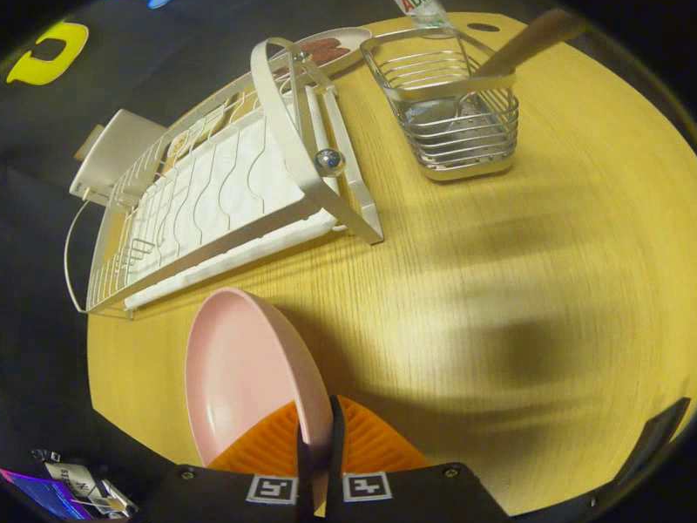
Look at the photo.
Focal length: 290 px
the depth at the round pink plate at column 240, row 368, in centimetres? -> 19.6 cm, roughly.
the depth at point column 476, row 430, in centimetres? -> 12.1 cm, roughly.
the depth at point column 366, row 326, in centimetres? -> 17.8 cm, roughly.
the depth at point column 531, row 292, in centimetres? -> 14.1 cm, roughly.
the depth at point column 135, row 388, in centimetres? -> 28.6 cm, roughly.
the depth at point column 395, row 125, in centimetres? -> 23.4 cm, roughly.
